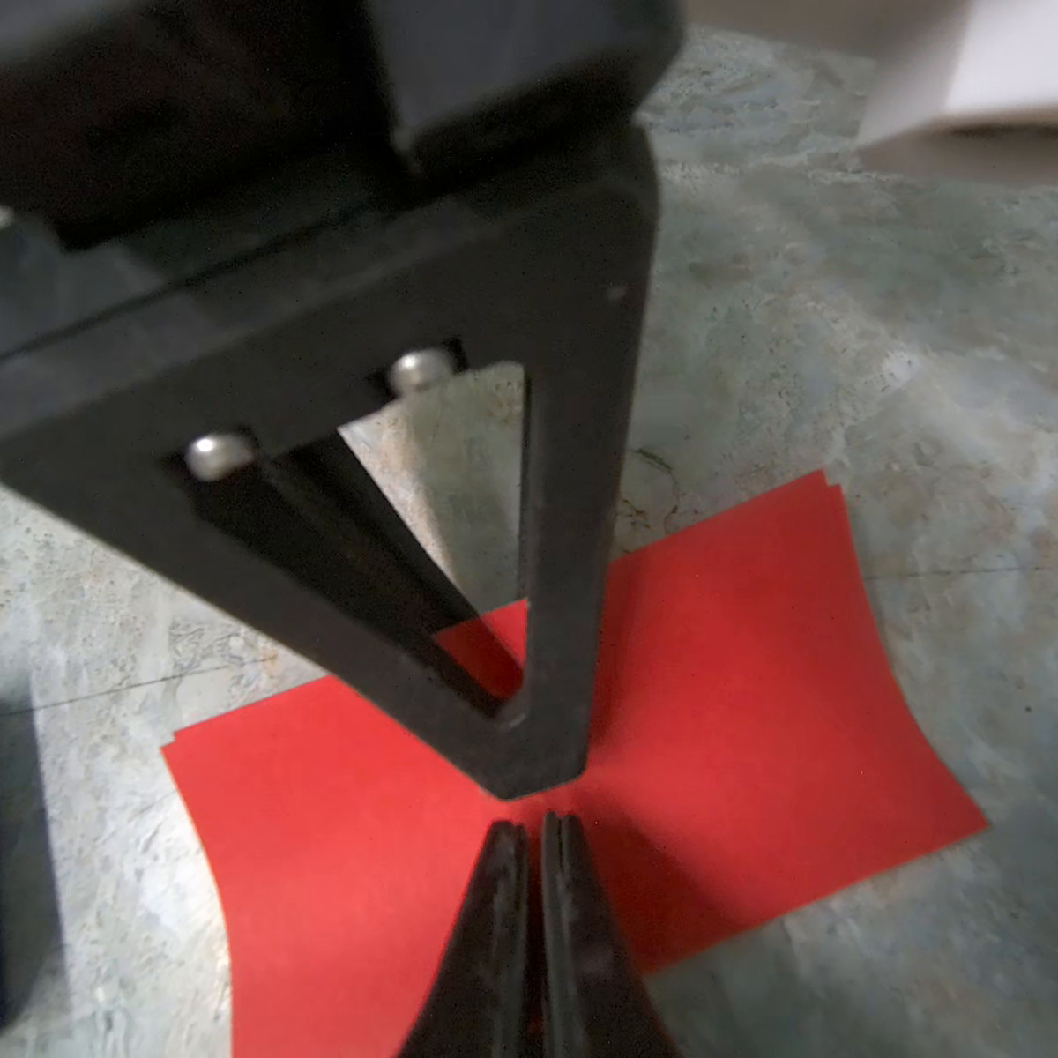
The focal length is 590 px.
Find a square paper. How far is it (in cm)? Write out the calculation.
Location: (743, 696)
Edge pixels: (226, 929), (888, 660)
Span in pixels = √((888 − 226)² + (929 − 660)²) = 715 px
True span ≈ 11.9 cm
Depth = focal length × true span ÷ span in pixels = 590 × 11.9 ÷ 715 = 9.8 cm
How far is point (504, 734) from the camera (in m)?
0.087
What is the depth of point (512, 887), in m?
0.081
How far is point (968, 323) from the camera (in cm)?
14.1
